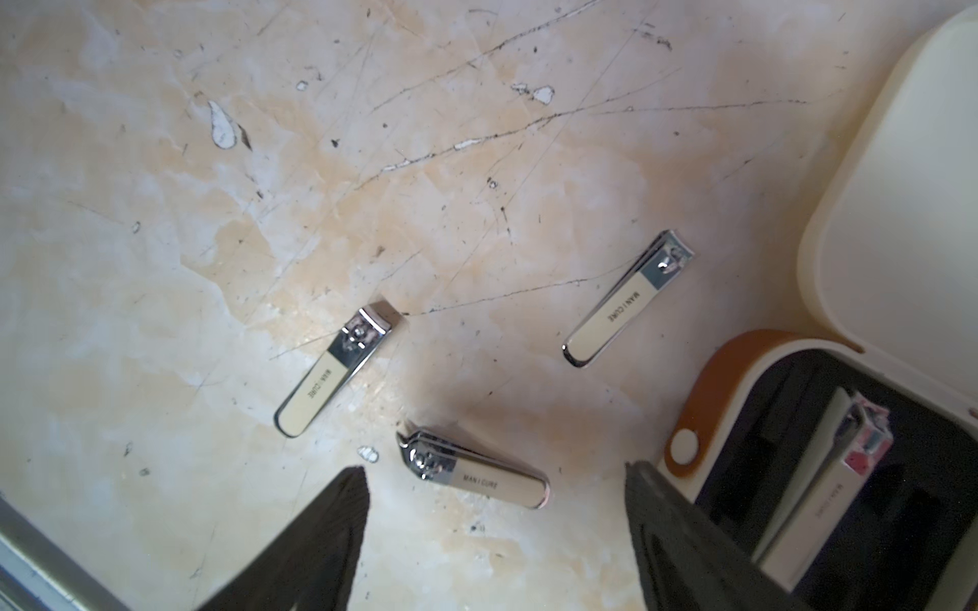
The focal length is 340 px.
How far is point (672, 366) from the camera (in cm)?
13.5
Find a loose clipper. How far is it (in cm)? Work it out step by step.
Pixel: (474, 471)
Edge pixels: (398, 442), (546, 501)
Size in pixels = sqrt((546 - 398)**2 + (501 - 442)**2) = 159 px
Physical size ~ 6.2 cm
Distance = focal length * physical size / size in pixels = 340 * 6.2 / 159 = 13.3 cm
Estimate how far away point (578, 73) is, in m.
0.132
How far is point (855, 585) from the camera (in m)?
0.126
